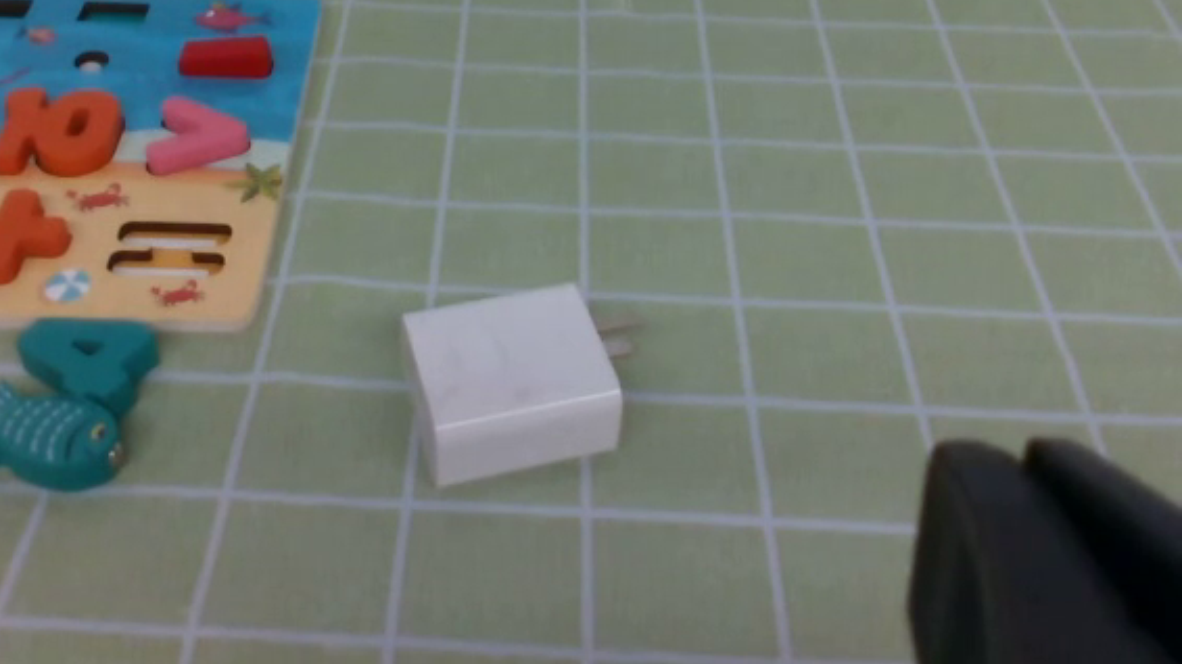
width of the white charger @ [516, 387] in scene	0.056 m
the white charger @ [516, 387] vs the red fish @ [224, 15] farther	The red fish
